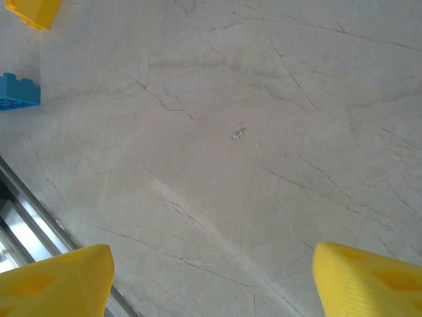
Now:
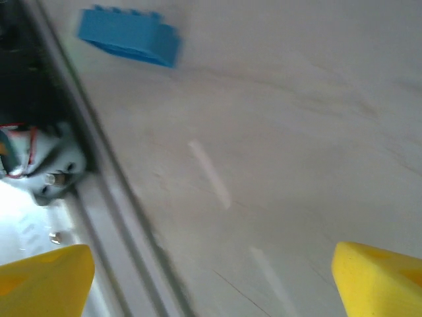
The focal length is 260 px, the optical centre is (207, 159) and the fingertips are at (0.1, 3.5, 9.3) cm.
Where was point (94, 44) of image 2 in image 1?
out of view
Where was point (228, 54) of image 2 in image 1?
[67, 84]
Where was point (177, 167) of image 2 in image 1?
[58, 168]
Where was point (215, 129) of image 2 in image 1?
[73, 133]
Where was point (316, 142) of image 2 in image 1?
[125, 115]
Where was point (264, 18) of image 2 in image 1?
[80, 55]
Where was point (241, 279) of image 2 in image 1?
[113, 223]
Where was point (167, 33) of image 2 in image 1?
[29, 84]
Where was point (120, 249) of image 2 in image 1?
[37, 243]
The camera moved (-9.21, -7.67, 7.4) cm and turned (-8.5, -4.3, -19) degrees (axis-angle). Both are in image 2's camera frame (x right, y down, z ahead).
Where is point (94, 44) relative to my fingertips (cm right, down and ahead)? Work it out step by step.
Match in image 1: out of view, so can't triangulate
Estimated depth ≈ 18.1 cm
Right of the camera ≈ -8.0 cm
Down from the camera ≈ -8.1 cm
From the fingertips = (right, down, depth) − fingertips = (-8.0, -8.1, 18.1) − (0.1, 3.5, 9.3) = (-8.1, -11.6, 8.8) cm
Between the fingers? no
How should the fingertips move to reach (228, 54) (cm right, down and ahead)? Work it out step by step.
Match in image 1: (67, 84)
Lens distortion: small
Corrected for the turn = (67, 84) rotated by (8.5, 4.3, 19) degrees = (121, 3)
Parallax in x = 121 − 228 = -107 px
Pixels from centre = 121 − 207 = -86 px
Depth = (focal length × move right − pixels from centre × move ahead) ÷ parallax = (260 × (-9.21) − (-86) × 7.4) ÷ (-107) = (-2394.6 − (-636.4)) ÷ (-107) = -1758.2 ÷ (-107) = 16.4 cm
Right of the camera = (x − centre x) × depth ÷ focal length = (228 − 207) × 16.4 ÷ 260 = 1.3 cm
Down from the camera = (y − centre y) × depth ÷ focal length = (54 − 159) × 16.4 ÷ 260 = -6.6 cm
From the fingertips = (right, down, depth) − fingertips = (1.3, -6.6, 16.4) − (0.1, 3.5, 9.3) = (1.2, -10.1, 7.1) cm
Between the fingers? no
